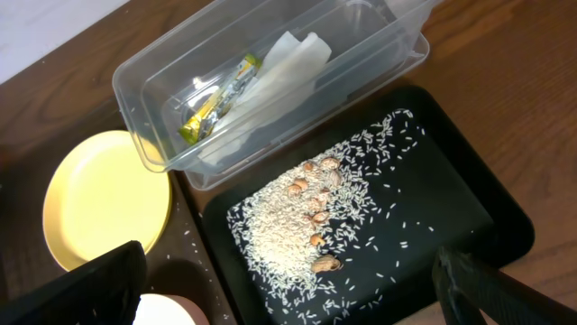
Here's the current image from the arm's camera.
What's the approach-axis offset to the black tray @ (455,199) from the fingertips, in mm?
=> 184 millimeters.
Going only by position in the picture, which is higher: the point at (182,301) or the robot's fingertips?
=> The robot's fingertips.
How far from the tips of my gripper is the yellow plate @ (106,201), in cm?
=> 37.4 centimeters.
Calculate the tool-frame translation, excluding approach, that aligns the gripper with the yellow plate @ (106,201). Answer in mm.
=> Left: 238 millimeters, down: 137 millimeters.
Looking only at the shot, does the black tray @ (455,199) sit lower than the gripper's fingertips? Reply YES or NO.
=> NO.
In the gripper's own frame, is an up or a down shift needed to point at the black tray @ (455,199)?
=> Down.
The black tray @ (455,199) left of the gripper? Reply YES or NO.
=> NO.
